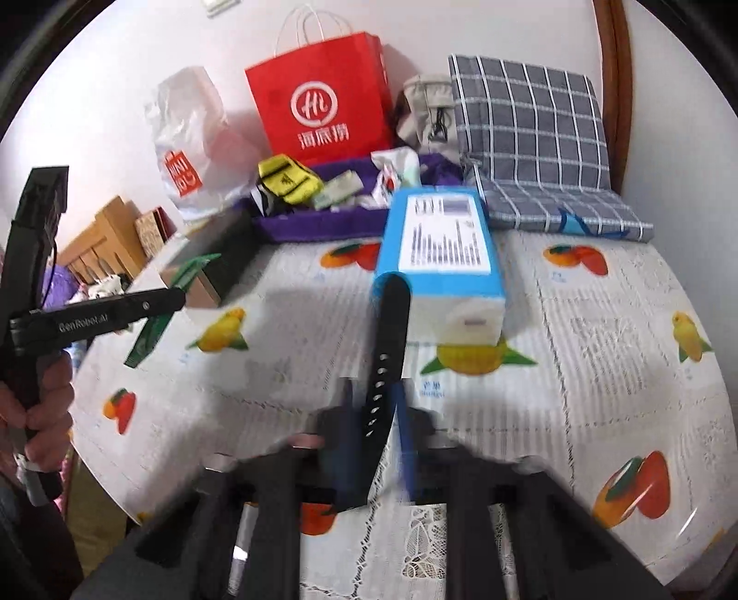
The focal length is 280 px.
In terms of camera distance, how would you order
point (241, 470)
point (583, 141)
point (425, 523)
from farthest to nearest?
point (583, 141)
point (425, 523)
point (241, 470)

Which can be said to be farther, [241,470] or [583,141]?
[583,141]

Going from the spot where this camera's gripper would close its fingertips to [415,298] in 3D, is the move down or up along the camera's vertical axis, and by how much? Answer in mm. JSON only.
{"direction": "up", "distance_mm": 47}

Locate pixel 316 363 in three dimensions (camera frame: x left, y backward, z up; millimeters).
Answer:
(48, -223, -40)

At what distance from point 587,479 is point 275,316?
0.973ft

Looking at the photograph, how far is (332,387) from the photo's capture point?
205mm

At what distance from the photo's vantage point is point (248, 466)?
67mm

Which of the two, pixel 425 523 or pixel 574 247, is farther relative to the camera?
pixel 574 247

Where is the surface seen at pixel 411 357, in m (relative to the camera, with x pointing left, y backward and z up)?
(-0.027, -0.211, -0.033)

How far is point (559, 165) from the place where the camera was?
0.33m

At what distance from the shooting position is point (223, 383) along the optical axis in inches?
8.78

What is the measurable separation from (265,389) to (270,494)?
169mm

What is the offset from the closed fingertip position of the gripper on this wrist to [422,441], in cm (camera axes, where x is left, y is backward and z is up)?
(-1.3, 4.8, -0.3)

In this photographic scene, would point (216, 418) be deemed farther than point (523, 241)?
No

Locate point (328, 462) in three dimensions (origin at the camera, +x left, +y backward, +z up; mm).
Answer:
(14, -75, -44)

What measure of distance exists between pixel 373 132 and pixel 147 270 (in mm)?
506

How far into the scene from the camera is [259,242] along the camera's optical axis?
0.36 metres

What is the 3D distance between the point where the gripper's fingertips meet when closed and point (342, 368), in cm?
9.1

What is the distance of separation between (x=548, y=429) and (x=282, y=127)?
0.57m

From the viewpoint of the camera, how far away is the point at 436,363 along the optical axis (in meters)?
0.20

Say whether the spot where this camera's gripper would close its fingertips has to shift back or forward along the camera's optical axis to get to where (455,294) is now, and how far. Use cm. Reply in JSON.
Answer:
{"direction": "forward", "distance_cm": 4.3}

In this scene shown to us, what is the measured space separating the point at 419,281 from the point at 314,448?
0.427ft

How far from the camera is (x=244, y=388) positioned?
8.50 inches

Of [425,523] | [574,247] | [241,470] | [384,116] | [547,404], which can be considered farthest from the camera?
[384,116]

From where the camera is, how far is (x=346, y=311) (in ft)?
0.85

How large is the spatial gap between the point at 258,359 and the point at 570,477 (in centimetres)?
25.9

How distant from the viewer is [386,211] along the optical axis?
0.31m
